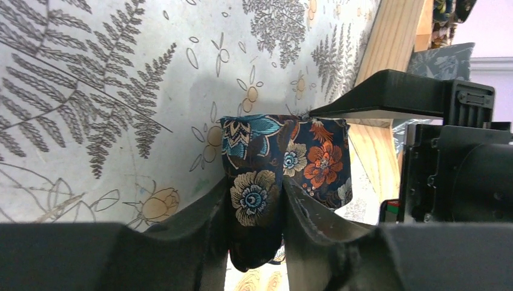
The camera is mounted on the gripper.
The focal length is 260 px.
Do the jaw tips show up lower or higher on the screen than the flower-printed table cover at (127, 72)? The jaw tips are lower in the shot.
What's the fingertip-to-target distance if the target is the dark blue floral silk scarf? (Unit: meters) 0.040 m, roughly.
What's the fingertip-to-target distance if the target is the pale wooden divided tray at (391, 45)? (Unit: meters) 0.251 m, roughly.
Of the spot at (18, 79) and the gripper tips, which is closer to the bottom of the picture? The gripper tips are nearer the bottom of the picture than the spot at (18, 79).
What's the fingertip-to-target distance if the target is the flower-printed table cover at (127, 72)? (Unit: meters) 0.085 m, roughly.
